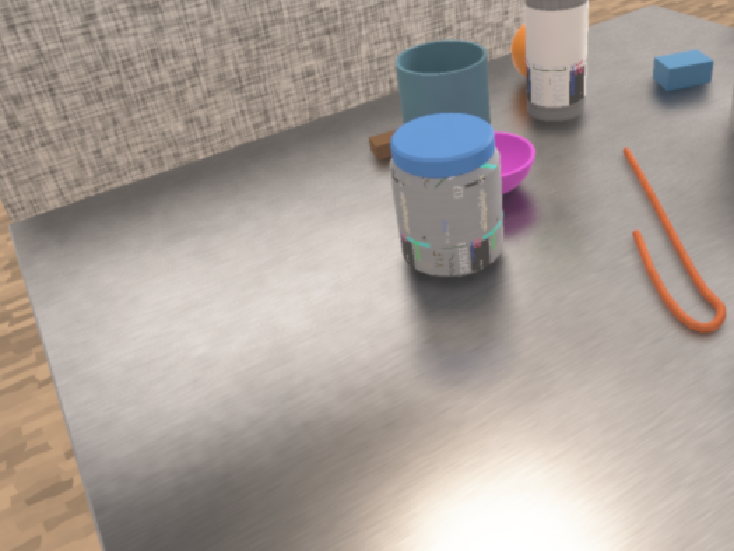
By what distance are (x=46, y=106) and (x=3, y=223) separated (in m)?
1.70

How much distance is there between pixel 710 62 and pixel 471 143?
0.38 meters

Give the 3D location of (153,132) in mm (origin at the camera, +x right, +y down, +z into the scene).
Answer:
(-260, -176, 940)

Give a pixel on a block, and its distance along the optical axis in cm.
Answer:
[682, 69], 73.2 cm

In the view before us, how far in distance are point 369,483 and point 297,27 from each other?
0.70 metres

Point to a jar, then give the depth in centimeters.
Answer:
(448, 193), 49.8 centimeters

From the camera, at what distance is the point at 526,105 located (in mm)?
760

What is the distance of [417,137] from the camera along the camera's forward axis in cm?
51.6

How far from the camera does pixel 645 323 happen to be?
47.6 cm

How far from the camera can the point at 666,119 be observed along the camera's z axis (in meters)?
0.69

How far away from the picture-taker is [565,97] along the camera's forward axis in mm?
707

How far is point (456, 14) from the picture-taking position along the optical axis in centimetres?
105.8

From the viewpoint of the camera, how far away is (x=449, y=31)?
1.07 m

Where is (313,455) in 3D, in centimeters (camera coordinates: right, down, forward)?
(-3.0, 10.3, 43.2)

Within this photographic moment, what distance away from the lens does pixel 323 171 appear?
27.82 inches

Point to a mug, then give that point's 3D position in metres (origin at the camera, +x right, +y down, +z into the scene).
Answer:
(443, 87), at (0.069, -0.168, 0.666)
